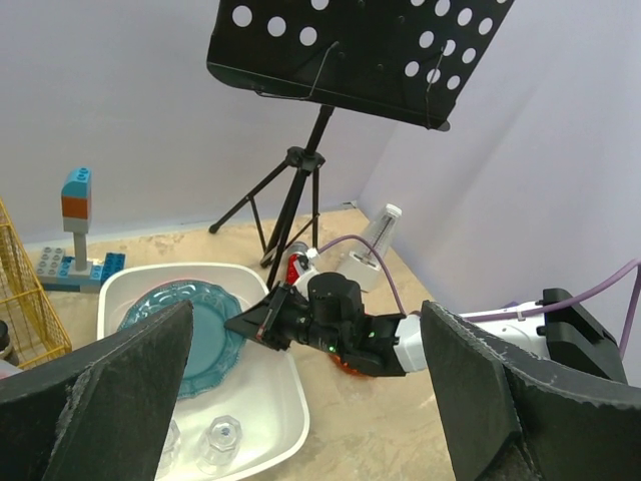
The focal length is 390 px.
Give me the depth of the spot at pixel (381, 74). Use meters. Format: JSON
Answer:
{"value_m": 0.557}
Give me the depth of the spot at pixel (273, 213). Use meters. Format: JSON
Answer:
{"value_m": 1.005}
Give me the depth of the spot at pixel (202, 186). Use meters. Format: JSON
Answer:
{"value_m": 0.838}
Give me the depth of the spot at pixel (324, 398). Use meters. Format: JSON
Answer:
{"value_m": 0.697}
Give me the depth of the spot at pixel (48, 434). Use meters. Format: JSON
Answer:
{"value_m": 0.070}
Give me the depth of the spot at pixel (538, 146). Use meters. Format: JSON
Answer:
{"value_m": 0.779}
